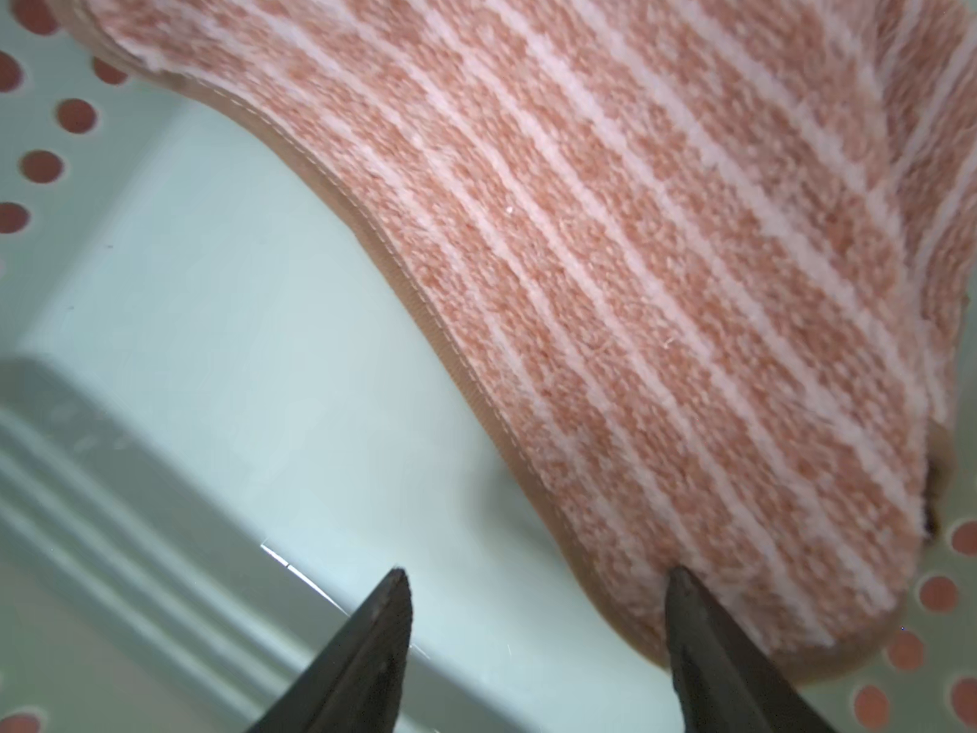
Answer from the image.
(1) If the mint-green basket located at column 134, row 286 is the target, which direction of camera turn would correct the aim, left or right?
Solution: left
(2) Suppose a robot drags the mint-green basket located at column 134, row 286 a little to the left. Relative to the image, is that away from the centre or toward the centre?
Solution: away from the centre
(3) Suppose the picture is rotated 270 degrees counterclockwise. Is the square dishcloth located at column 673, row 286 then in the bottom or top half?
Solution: bottom
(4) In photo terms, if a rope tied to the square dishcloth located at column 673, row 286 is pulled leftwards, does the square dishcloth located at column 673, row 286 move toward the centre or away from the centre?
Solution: toward the centre
